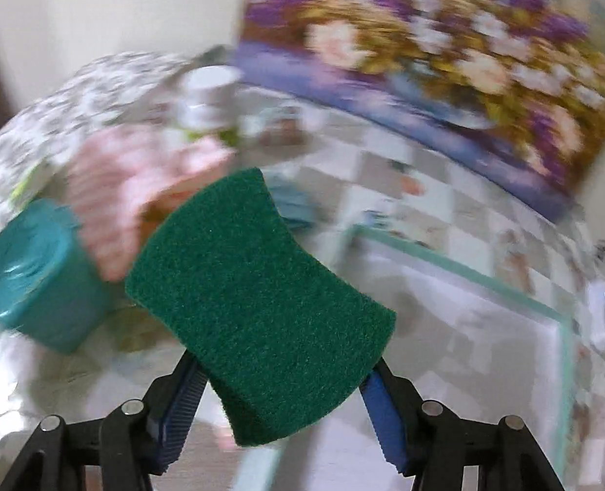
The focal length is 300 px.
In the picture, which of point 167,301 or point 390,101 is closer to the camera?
point 167,301

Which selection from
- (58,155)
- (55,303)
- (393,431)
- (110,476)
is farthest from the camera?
(58,155)

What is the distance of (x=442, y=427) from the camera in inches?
2.44

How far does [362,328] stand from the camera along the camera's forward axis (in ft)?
0.312

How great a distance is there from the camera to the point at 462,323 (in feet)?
0.799

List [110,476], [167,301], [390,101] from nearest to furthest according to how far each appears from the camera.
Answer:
[110,476]
[167,301]
[390,101]

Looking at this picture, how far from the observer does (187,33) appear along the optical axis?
1.453ft

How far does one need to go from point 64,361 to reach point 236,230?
20.2 centimetres

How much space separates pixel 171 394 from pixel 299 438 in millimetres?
140

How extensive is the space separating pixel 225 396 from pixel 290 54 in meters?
0.429

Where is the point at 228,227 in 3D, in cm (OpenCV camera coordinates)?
(-2.5, -0.6, 9.9)

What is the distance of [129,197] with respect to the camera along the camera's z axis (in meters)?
0.170

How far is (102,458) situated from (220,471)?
0.496 ft

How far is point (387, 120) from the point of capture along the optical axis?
1.292 ft

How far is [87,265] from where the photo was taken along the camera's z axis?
0.149m

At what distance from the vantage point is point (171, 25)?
1.418 feet

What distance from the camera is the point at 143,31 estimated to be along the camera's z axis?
0.447 meters

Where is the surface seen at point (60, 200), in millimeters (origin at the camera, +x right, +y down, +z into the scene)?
(-252, -54, 237)

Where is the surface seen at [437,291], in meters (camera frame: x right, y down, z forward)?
(0.126, 0.040, 0.257)

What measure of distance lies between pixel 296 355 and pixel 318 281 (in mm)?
25

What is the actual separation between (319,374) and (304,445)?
125 millimetres

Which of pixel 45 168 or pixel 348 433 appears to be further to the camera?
pixel 45 168

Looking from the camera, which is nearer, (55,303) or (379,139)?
(55,303)
